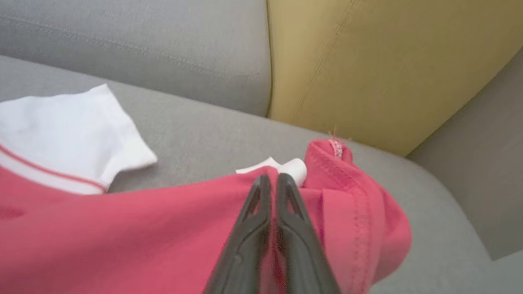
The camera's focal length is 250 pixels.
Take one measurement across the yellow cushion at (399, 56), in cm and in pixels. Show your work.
True span ~ 41.5 cm
Endpoints: (272, 56), (512, 56)
Span in pixels = 512 - 272 = 240 px
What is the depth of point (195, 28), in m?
0.458
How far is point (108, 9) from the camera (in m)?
0.411
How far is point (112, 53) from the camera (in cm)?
39.9
